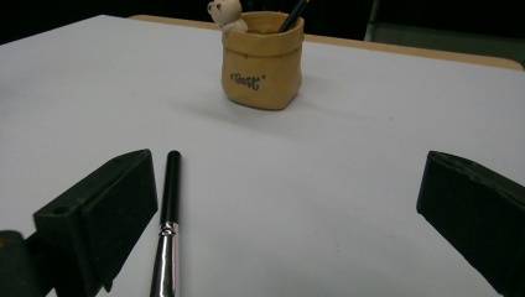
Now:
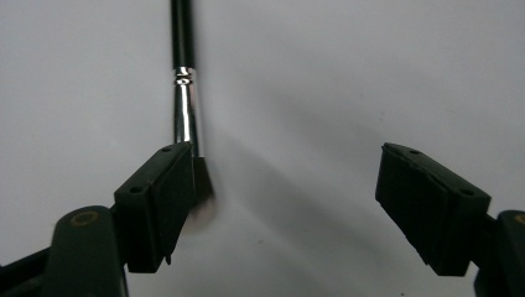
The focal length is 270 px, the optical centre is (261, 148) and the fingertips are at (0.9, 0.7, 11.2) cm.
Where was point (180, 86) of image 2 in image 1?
[164, 236]
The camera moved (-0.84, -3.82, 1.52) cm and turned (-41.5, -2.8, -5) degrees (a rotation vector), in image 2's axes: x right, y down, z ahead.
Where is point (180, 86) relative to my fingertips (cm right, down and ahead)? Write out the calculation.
Match in image 1: (164, 236)
Lens distortion: small
With the camera's turn undone = (164, 236) rotated by (41.5, 2.8, 5) degrees = (177, 22)
Disparity in y = 22 - 86 = -64 px
Pixels from centre = 22 - 148 = -126 px
Depth = (focal length * move down - pixels from centre * move ahead) / disparity = (270 * (-3.82) - (-126) * 1.52) / (-64) = (-1031.4 - (-191.52)) / (-64) = -839.88 / (-64) = 13.1 cm
Right of the camera = (x - centre x) * depth / focal length = (180 - 261) * 13.1 / 270 = -3.9 cm
Down from the camera = (y - centre y) * depth / focal length = (86 - 148) * 13.1 / 270 = -3.0 cm
From the fingertips = (right, down, depth) - fingertips = (-3.9, -3.0, 13.1) - (0.9, 0.7, 11.2) = (-4.8, -3.7, 1.9) cm
Between the fingers? no
